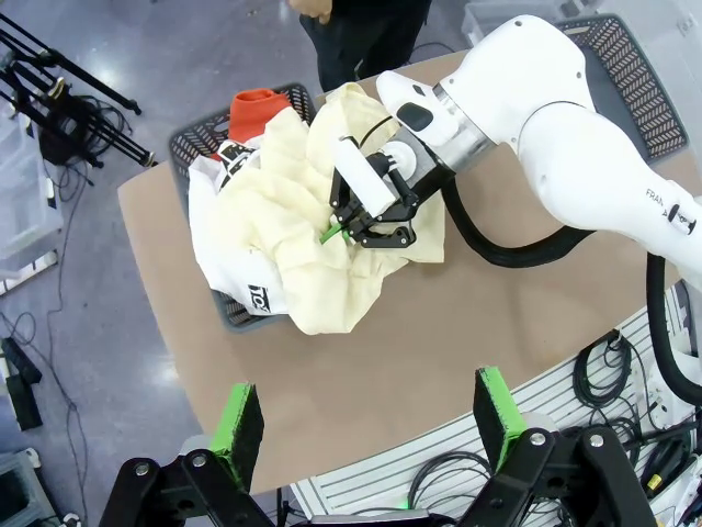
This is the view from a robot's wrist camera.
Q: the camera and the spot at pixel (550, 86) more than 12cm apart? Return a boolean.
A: true
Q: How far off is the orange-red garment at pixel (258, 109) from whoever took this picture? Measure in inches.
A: about 20.0in
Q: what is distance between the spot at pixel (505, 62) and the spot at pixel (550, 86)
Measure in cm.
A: about 4.6cm
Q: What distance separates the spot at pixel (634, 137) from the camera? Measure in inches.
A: about 25.7in
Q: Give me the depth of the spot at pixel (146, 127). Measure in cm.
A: about 152.8cm
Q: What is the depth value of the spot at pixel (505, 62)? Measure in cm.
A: about 30.4cm
